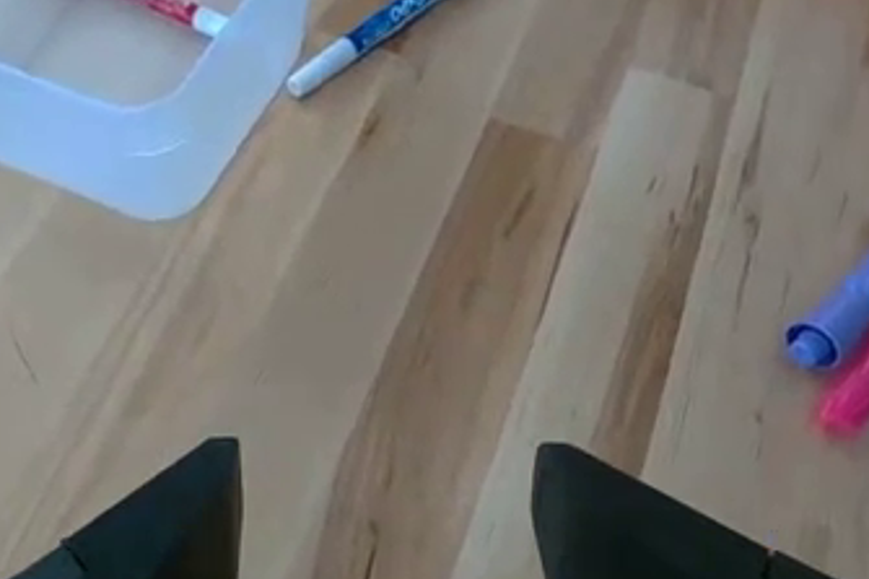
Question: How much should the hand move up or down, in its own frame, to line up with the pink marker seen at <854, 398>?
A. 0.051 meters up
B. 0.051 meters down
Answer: B

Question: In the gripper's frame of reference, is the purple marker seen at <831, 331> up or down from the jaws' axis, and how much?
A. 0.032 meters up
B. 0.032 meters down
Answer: B

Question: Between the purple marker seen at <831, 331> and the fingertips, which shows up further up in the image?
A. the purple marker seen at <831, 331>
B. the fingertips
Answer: A

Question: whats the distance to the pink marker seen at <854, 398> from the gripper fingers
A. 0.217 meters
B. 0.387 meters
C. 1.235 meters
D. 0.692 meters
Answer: A

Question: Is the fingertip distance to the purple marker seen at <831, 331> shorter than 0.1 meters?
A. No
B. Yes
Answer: A

